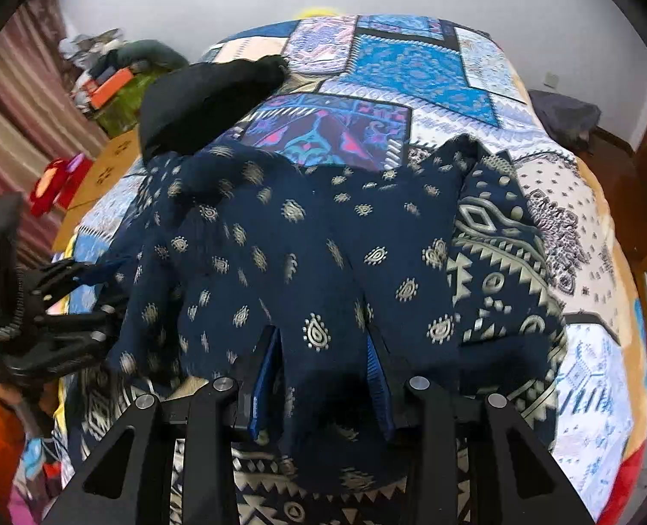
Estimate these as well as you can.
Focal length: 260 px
<question>What's the depth to the point at x=390, y=57 (millimetres)? Use a full sentence.</question>
<answer>The distance between the camera and the point at x=390, y=57 comes out to 381 mm.</answer>
<question>Estimate the camera's range to the point at x=329, y=84. Answer in millimetres. Use a full sentence.</question>
<answer>The distance from the camera to the point at x=329, y=84 is 303 mm.</answer>
<question>Is it the case that the point at x=318, y=242 lies farther from the camera than the point at x=93, y=208?</question>
<answer>nope</answer>
<question>i need the depth for the point at x=223, y=354
Answer in millimetres. Use a full sentence.</question>
<answer>The point at x=223, y=354 has a depth from the camera of 127 mm.</answer>
